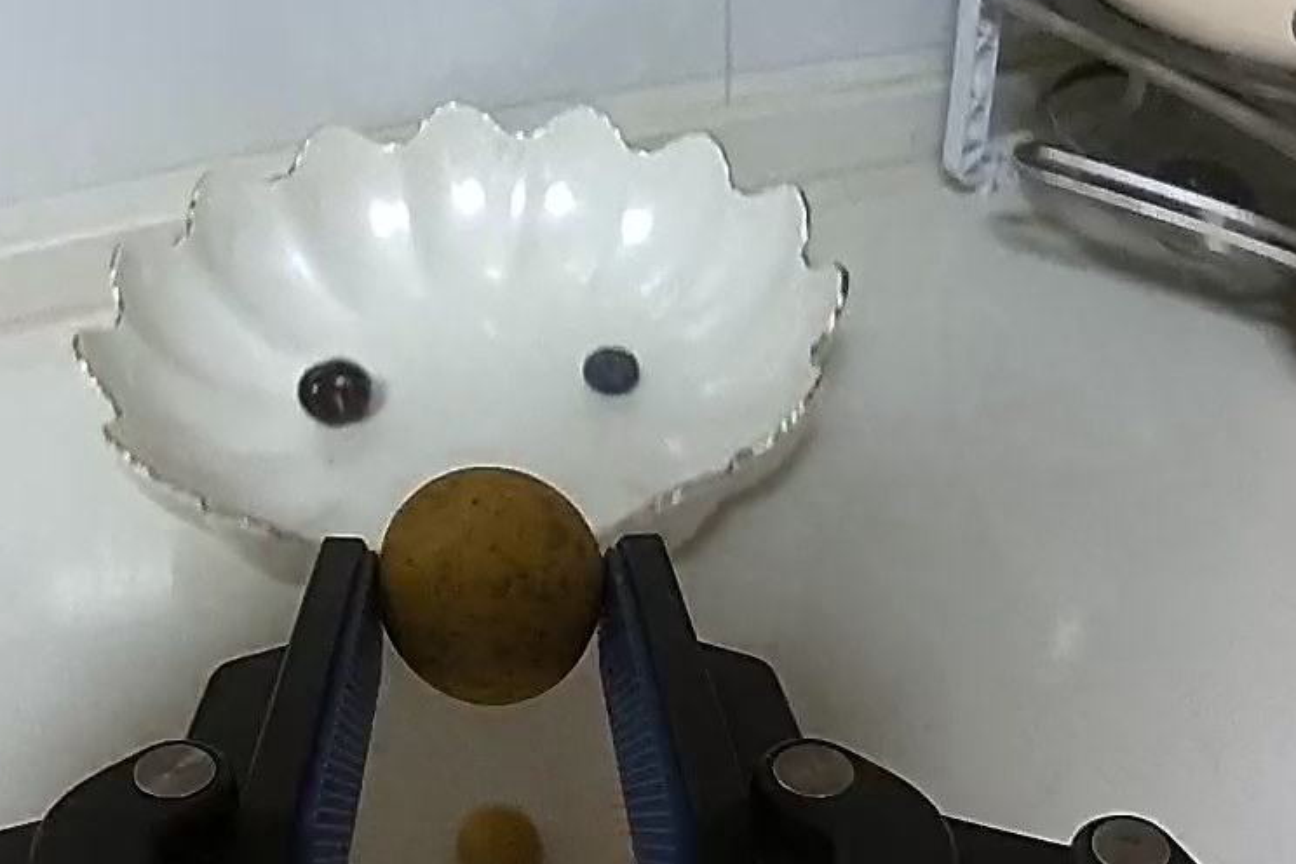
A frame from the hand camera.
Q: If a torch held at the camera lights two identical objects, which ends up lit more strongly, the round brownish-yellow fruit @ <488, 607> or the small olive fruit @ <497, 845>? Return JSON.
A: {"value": "the round brownish-yellow fruit"}
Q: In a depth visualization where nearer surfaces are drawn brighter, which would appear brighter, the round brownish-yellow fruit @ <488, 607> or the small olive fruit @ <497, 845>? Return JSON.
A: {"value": "the round brownish-yellow fruit"}
